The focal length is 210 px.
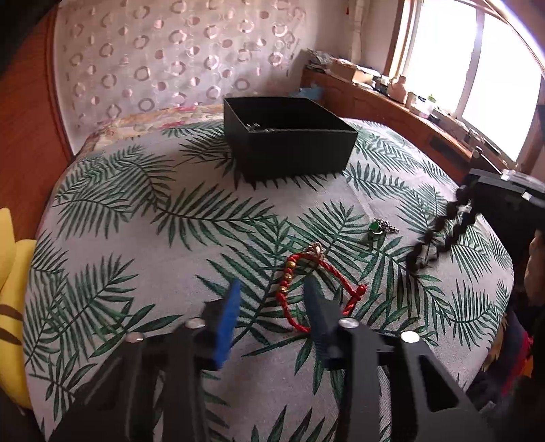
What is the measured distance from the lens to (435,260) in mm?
172

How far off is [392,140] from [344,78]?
1.556 metres

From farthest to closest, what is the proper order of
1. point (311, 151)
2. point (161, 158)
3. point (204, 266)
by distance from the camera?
1. point (161, 158)
2. point (311, 151)
3. point (204, 266)

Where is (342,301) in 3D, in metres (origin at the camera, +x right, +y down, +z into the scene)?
(0.051, 0.050, 0.139)

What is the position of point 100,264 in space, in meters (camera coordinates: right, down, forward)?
(-0.143, 0.028, 0.130)

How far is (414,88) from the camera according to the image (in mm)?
1085

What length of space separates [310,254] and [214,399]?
0.121m

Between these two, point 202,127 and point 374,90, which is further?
point 374,90

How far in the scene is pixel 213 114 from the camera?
106.3cm

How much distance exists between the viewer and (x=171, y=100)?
1.512m

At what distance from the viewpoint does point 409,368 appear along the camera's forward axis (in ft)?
0.153

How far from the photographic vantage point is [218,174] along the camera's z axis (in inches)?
8.44

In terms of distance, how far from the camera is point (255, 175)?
0.669 ft

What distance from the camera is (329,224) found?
185 millimetres

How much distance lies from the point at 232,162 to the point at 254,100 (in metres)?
0.107

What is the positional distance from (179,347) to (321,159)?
0.216m

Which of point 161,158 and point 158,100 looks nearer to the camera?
point 161,158

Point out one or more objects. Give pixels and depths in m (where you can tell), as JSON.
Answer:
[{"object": "green-stone ring", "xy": [375, 227]}, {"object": "red cord bracelet", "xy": [290, 272]}, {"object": "leaf-print bedcover", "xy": [136, 238], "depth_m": 0.151}, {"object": "black box", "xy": [290, 150], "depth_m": 0.193}]
